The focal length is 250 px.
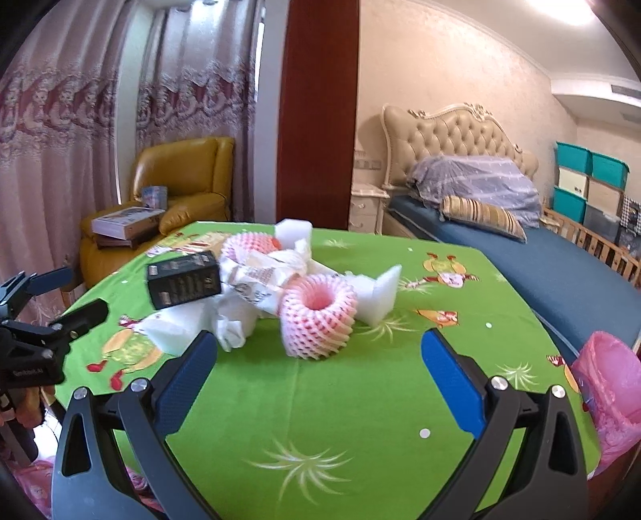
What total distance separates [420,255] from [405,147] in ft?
5.47

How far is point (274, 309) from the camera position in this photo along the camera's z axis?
23.6 cm

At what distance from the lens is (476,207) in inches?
46.83

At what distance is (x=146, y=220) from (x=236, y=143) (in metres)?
0.92

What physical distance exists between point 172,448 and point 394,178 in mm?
2140

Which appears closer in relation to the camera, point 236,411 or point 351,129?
point 236,411

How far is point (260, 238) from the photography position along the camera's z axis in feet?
1.19

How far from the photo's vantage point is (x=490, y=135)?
175.3cm

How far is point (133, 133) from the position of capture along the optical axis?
1.37 metres

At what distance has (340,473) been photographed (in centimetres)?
13.8

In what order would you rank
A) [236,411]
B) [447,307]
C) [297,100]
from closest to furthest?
[236,411], [447,307], [297,100]

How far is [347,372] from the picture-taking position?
23.4cm

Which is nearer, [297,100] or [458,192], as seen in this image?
[297,100]

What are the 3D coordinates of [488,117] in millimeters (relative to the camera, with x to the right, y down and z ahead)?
(1682, -1462, 1708)

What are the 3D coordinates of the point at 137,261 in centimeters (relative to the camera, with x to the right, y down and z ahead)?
(-39.7, -0.6, 43.2)

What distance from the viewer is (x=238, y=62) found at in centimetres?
133.5

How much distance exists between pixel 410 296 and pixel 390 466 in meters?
0.26
